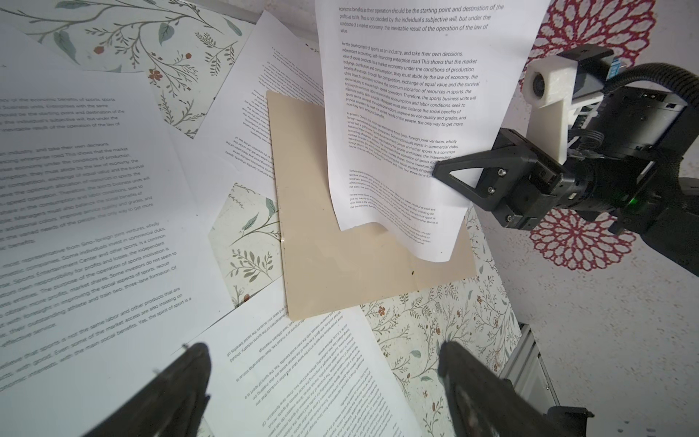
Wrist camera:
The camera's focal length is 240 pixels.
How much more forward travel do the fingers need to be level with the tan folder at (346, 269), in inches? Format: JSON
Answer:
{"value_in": 9}
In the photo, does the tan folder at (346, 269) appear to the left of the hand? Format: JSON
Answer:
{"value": false}
